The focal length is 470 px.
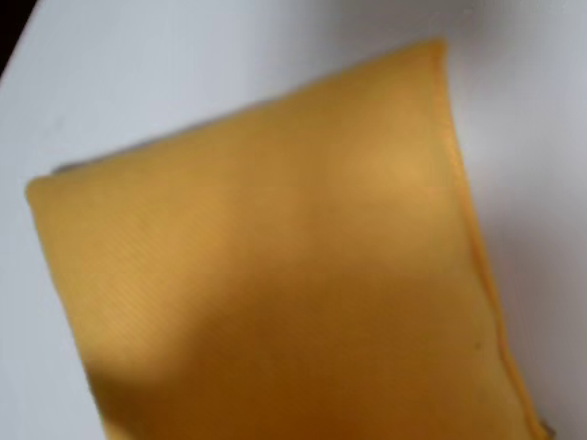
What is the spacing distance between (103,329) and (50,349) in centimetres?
1.9

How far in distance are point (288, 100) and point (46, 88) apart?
0.203 feet

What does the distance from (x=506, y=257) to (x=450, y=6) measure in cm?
5.9

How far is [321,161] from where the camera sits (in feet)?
0.369

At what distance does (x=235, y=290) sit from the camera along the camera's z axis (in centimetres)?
11.7

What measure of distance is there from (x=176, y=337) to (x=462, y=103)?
90mm

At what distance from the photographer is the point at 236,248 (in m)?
0.117

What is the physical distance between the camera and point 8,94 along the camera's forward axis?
0.130 meters

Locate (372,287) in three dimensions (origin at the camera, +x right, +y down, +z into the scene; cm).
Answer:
(1.9, 1.6, 11.1)

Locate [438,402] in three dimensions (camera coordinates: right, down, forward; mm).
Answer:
(35, 44, 108)

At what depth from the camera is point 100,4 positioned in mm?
125

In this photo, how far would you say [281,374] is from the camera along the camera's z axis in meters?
0.116

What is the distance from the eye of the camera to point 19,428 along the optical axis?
13.5cm

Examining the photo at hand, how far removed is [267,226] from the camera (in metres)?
0.115

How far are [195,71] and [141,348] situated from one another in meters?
0.070

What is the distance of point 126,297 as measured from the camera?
4.82 inches

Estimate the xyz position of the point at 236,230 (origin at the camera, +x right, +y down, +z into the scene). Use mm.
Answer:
(-14, 3, 117)

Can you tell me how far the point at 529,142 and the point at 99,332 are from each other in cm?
11.5
